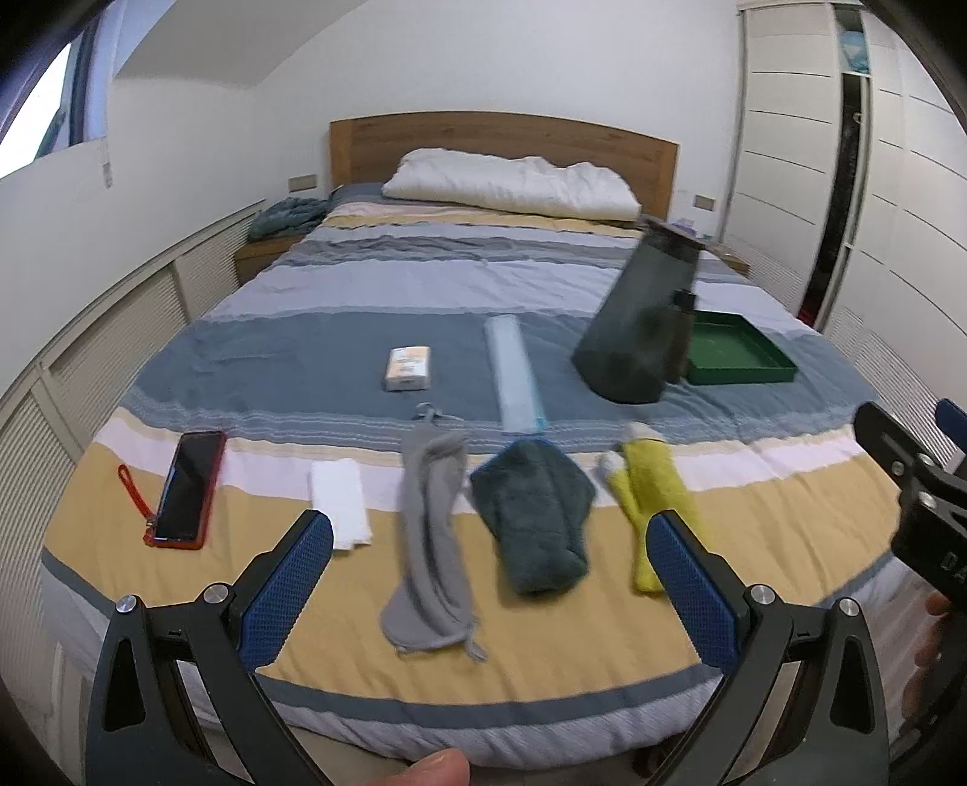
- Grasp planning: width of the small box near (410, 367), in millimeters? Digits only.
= 58
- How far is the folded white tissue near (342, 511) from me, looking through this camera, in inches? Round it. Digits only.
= 13
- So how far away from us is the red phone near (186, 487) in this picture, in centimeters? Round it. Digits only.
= 32
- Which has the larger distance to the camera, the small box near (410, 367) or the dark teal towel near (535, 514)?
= small box
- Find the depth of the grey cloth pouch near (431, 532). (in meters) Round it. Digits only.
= 0.30
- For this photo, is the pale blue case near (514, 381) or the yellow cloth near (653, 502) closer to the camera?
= yellow cloth
